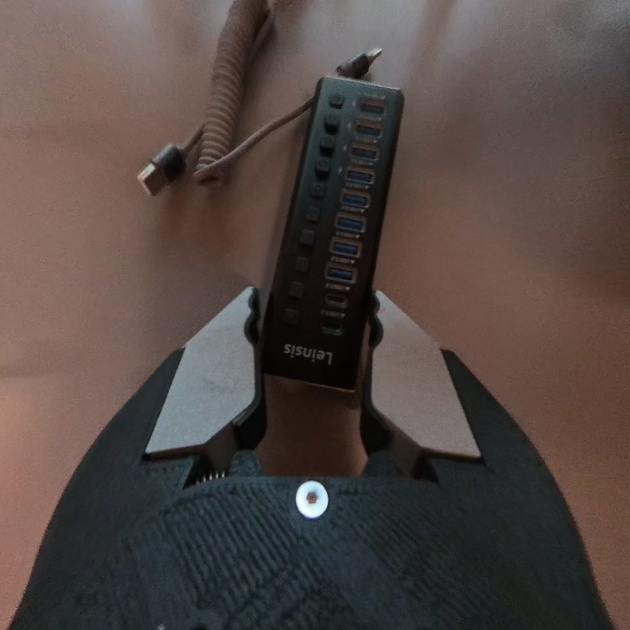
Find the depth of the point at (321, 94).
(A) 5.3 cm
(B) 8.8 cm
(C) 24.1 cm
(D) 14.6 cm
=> D
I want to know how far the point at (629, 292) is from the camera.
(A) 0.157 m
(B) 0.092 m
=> A
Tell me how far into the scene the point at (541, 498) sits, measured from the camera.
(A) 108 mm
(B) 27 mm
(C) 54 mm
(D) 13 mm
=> C
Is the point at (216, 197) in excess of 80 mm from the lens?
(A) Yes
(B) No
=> A
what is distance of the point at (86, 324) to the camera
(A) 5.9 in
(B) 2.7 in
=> A
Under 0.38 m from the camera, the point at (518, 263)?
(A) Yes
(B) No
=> A
